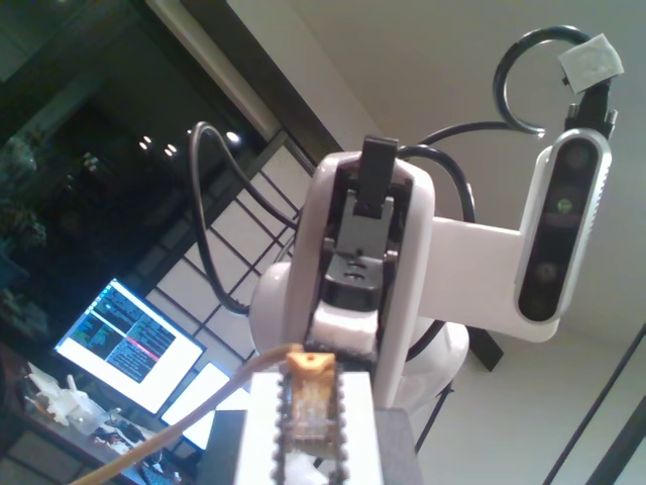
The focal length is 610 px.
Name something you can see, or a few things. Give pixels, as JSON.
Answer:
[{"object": "cable", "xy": [308, 397]}]

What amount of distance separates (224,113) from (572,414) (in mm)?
2634

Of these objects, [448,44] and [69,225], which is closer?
[448,44]

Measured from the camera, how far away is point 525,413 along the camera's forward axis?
11.895 feet

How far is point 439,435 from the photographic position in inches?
149.64

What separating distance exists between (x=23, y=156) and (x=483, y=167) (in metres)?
2.335

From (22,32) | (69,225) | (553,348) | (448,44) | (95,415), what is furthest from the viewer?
(553,348)

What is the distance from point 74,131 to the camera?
3294 mm

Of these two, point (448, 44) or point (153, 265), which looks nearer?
point (448, 44)

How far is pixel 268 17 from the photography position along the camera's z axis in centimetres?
313.4

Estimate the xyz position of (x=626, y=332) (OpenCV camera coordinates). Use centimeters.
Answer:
(170.1, 48.2, 349.8)

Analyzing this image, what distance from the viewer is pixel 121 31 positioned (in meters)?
3.293

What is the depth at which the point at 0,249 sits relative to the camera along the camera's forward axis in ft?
10.458

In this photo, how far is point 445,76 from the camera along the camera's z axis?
2.795 meters

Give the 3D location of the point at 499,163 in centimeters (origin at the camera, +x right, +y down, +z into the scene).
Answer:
(84.2, -40.4, 297.6)

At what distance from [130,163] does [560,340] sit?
277.2cm

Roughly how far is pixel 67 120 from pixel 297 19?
4.322ft

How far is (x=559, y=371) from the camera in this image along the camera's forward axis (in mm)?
3696
